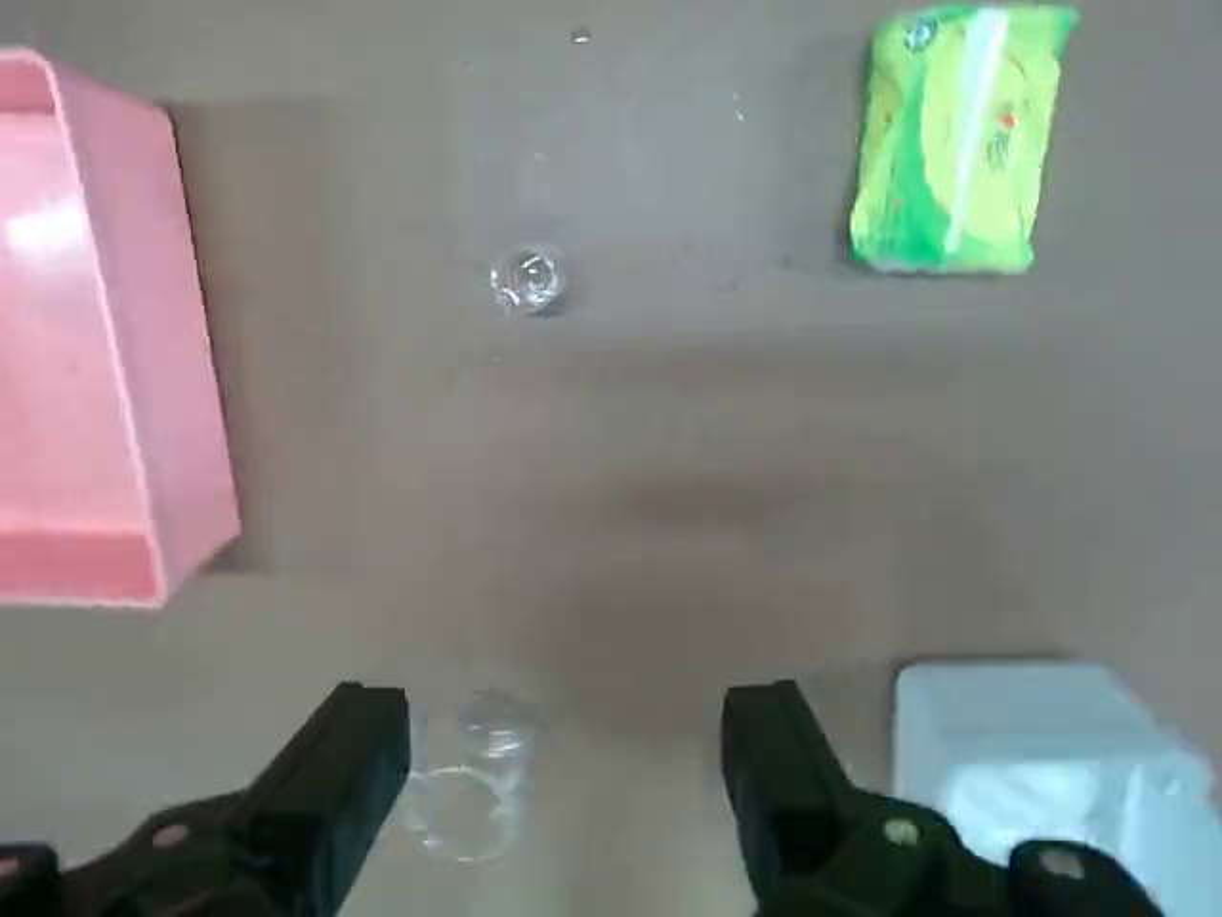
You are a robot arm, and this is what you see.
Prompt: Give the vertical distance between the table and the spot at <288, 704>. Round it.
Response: roughly 0 in

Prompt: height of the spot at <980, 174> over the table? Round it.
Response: roughly 3 in

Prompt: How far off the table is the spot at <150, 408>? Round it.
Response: roughly 3 in

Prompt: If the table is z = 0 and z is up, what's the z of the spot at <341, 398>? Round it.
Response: roughly 0 in

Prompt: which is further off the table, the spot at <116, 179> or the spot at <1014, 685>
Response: the spot at <116, 179>

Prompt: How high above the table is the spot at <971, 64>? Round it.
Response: roughly 3 in

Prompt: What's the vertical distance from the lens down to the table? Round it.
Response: roughly 20 in

